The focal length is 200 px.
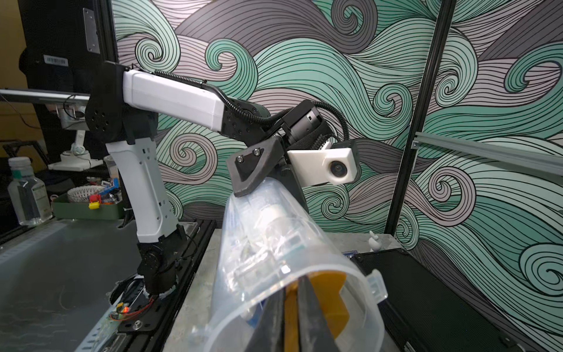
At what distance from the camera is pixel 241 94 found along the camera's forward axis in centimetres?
67.5

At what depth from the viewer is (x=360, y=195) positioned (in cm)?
81.7

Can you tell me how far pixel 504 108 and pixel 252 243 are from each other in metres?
0.698

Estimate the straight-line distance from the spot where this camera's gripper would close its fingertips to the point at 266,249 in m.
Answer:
0.019

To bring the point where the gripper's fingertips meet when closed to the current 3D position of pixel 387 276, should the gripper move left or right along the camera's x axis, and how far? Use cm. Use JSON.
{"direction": "right", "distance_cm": 26.6}

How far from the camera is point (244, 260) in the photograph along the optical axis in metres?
0.096

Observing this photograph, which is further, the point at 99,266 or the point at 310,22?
the point at 310,22

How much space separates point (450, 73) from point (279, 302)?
0.818 meters

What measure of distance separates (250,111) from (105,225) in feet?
2.430

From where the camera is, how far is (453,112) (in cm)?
60.3

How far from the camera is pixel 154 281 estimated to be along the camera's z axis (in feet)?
1.434

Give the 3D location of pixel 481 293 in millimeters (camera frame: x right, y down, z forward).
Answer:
(490, 282, 497)

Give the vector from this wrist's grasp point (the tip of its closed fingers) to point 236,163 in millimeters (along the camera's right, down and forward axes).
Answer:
(-56, -61, 124)

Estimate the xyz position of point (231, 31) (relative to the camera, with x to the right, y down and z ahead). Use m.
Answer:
(-0.175, -0.416, 0.619)

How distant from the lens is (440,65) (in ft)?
2.120

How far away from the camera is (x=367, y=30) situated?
64.5cm

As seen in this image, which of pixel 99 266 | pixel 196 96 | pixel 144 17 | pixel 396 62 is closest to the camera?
pixel 196 96

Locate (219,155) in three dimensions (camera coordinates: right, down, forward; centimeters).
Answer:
(-24.3, -6.2, 71.2)

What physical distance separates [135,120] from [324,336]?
43.2cm

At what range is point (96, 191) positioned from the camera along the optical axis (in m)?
0.777

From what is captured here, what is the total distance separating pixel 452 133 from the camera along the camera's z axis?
60.3 cm

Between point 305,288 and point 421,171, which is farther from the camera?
point 421,171

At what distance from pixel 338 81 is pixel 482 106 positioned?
0.401 meters

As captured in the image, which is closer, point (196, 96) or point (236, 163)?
point (236, 163)

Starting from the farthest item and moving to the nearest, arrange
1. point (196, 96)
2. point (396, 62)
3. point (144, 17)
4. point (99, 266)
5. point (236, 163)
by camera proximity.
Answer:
point (396, 62) > point (144, 17) > point (99, 266) > point (196, 96) > point (236, 163)

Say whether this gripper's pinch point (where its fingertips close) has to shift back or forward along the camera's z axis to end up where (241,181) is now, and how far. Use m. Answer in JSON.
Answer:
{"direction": "forward", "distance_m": 0.096}

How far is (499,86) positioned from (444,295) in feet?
1.669
